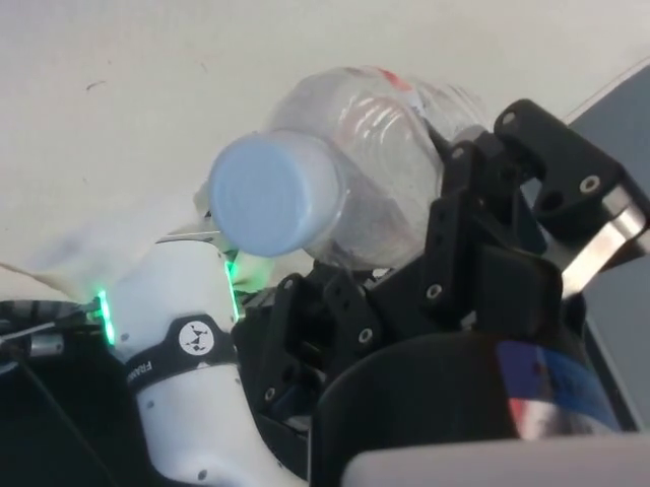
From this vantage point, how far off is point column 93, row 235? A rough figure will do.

0.62 m

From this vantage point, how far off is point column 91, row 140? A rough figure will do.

0.50 m

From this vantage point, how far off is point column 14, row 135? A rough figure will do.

0.46 m

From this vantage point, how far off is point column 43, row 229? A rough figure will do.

0.60 m

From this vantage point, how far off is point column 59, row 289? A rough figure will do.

0.66 m

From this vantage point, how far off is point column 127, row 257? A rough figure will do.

0.64 m

